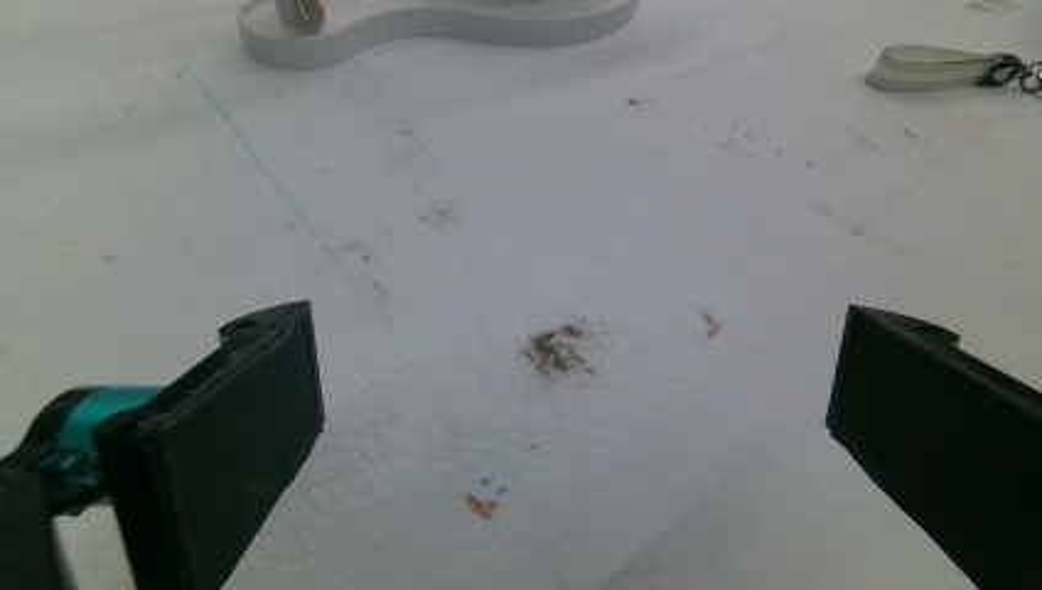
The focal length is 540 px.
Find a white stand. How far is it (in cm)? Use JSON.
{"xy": [274, 33], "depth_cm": 25.8}
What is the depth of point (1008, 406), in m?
0.065
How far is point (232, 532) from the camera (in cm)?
6.7
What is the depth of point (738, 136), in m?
0.262
